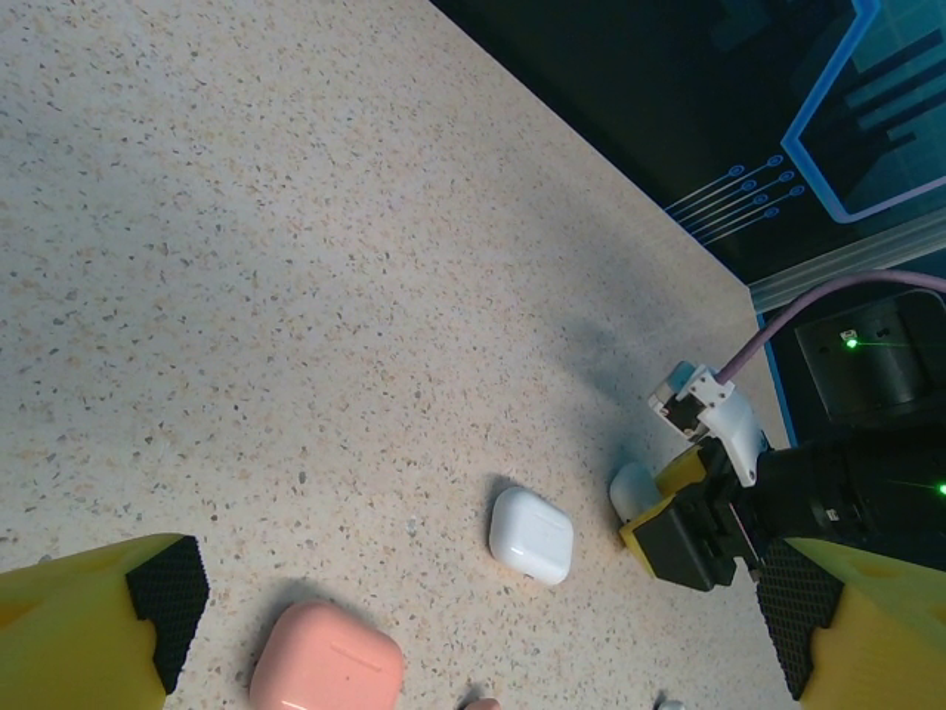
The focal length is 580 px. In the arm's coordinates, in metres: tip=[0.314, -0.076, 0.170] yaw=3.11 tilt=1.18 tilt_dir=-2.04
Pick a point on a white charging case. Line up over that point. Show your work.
White charging case: at (636, 485)
Going straight down, the gripper lands at: (139, 618)
Gap right in the picture ≈ 0.302 m
Gap up in the picture ≈ 0.108 m
Picture right, in the arm's axes = (cos(yaw), sin(yaw)) = (cos(3.11), sin(3.11)) = (-1.000, 0.032)
Picture up, in the arm's axes = (-sin(yaw), cos(yaw)) = (-0.032, -1.000)
Move = gap right × picture right + gap up × picture up = 0.302 × (-1.000, 0.032) + 0.108 × (-0.032, -1.000) = (-0.305, -0.098) m
Target = tip + move = (0.314, -0.076) + (-0.305, -0.098) = (0.009, -0.174) m
Distance to move = √((-0.305)² + (-0.098)²) = 0.320 m
Lined up before the move (within 0.02 m)? 0.320 ≥ 0.02, so no
